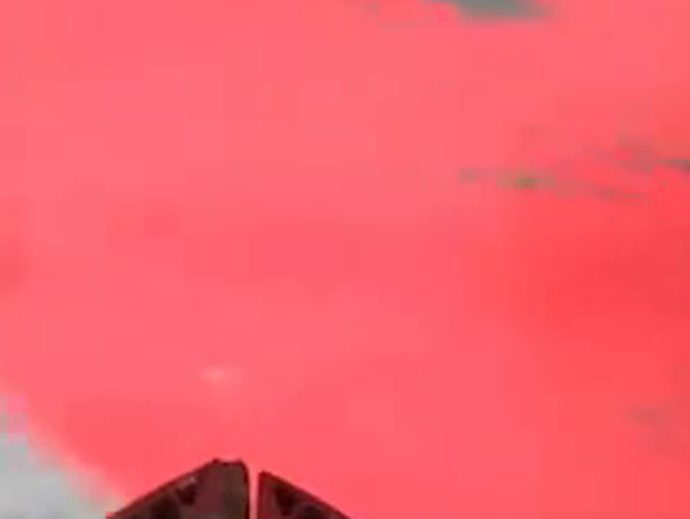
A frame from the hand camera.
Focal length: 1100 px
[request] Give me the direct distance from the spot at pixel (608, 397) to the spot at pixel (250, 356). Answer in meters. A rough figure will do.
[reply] 0.06 meters
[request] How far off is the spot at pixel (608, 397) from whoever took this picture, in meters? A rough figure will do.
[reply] 0.20 meters
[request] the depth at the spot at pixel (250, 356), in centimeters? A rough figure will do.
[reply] 20 centimeters
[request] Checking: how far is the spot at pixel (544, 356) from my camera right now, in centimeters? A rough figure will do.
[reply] 20 centimeters
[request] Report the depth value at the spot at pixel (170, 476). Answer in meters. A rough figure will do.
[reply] 0.21 meters
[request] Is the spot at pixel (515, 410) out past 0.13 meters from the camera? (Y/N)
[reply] Y
